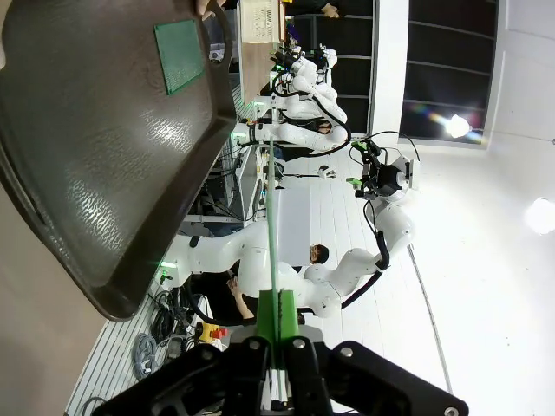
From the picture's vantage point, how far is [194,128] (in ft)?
1.39

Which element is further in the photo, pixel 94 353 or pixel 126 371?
pixel 126 371

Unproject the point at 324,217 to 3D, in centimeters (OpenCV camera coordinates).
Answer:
(60.8, 7.3, 404.5)

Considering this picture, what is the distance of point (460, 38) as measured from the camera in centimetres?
404.1

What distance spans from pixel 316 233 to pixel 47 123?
3738 millimetres

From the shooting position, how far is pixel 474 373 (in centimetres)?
224.6

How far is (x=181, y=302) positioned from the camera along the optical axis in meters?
1.14

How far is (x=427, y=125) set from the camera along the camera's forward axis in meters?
5.03

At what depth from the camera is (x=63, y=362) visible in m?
0.36

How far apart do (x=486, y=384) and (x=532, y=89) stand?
4.06 m

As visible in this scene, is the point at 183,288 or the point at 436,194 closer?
the point at 183,288

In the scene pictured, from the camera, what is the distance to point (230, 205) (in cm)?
212.7

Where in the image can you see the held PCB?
(270, 217)

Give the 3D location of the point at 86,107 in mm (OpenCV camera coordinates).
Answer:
(-167, -92, 227)

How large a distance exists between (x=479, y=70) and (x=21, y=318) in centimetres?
612.8

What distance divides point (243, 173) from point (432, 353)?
7.745 ft

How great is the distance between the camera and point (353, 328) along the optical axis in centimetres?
285.3

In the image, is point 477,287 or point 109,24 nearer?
point 109,24
